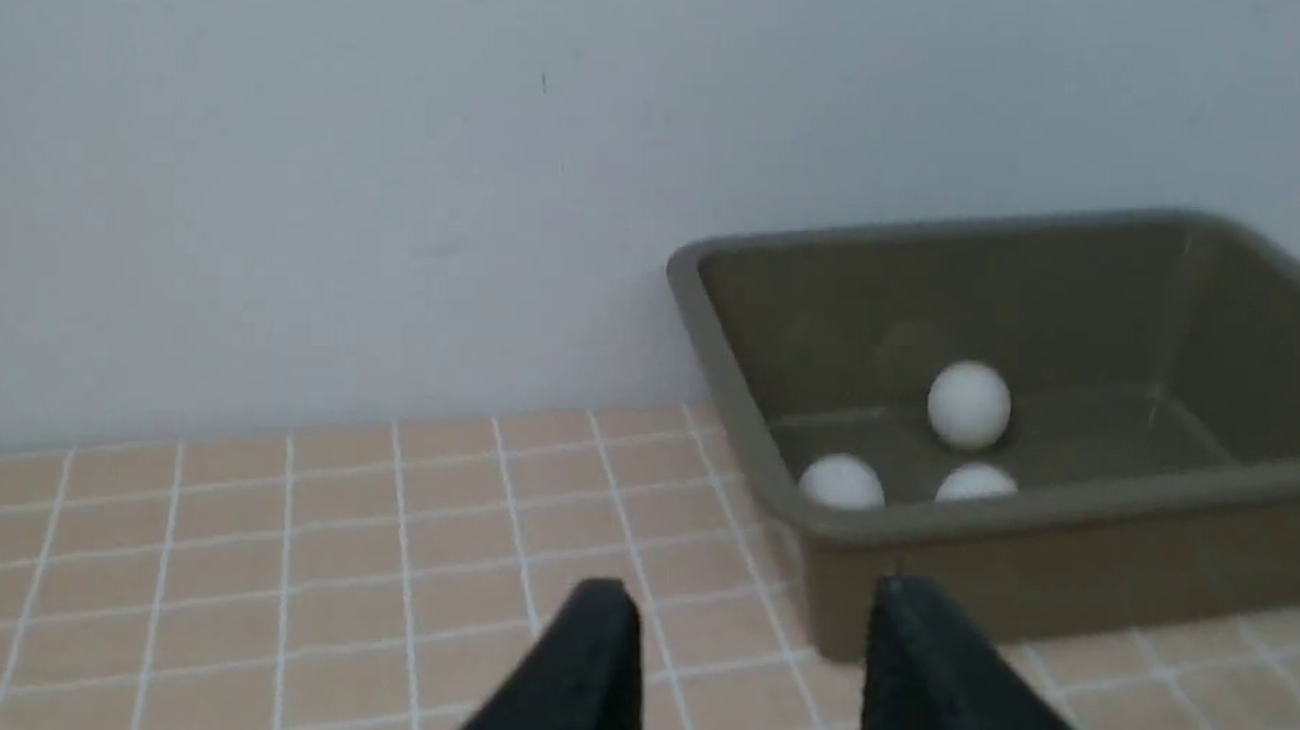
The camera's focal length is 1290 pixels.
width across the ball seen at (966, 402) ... 1.6 inches
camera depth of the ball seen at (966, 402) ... 24.6 inches
